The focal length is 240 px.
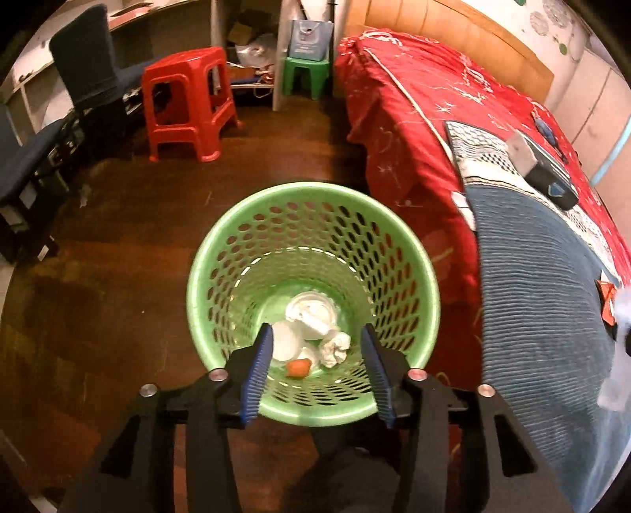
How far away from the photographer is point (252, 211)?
0.902ft

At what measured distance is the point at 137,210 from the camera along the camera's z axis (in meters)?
0.727

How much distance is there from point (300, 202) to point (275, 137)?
91.5 cm

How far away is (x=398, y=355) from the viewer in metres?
0.089

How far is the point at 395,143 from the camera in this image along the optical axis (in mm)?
418

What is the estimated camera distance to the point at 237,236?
281 millimetres

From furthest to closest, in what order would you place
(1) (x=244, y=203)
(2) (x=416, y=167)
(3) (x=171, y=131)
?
(3) (x=171, y=131) → (2) (x=416, y=167) → (1) (x=244, y=203)

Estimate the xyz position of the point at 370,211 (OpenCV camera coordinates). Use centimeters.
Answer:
(7.0, -7.1, 29.5)

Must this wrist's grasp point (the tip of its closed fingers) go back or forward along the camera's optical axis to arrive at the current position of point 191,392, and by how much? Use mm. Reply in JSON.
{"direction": "back", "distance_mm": 62}

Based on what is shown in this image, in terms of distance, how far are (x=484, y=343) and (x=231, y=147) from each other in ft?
3.657

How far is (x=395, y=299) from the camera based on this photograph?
1.047 feet

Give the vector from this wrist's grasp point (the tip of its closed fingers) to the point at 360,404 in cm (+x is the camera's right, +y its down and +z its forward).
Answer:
(4.2, 9.0, 6.5)

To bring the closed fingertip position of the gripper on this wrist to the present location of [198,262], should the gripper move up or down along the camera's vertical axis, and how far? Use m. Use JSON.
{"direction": "up", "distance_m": 0.041}

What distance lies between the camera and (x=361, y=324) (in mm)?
409

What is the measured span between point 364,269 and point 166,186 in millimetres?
846

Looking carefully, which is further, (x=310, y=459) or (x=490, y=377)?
(x=310, y=459)

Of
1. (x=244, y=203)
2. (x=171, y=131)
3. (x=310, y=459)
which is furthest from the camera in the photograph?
(x=171, y=131)

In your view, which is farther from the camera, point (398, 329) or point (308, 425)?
point (398, 329)

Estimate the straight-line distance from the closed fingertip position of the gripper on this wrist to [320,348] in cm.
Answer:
29.1

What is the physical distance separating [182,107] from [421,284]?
1.185 metres

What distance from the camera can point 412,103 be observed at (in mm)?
383

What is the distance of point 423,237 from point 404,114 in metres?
0.251

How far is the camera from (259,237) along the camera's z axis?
32.6 centimetres

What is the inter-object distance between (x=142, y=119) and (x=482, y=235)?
69.35 inches

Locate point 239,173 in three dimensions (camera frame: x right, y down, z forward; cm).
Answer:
(-29.7, -37.3, 87.3)

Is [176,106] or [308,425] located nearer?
[308,425]

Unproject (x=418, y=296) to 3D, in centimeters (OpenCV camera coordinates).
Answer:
(12.2, 3.3, 26.6)
